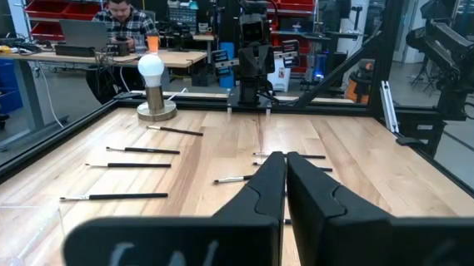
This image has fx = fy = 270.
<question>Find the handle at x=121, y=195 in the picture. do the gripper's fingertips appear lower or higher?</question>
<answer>higher</answer>
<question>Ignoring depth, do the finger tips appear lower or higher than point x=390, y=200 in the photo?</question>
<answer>higher</answer>
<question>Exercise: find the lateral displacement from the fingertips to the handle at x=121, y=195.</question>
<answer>left 21.0 cm</answer>
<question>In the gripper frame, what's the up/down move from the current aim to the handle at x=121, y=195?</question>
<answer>down 17.8 cm</answer>
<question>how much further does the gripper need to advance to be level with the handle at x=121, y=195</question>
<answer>roughly 22.4 cm</answer>
